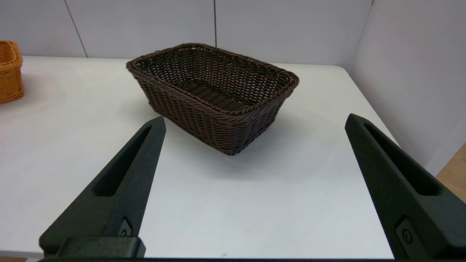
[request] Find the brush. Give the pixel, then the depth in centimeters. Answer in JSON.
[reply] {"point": null, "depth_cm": null}
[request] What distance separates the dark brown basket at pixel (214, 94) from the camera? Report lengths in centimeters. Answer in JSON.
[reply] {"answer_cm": 53.0}
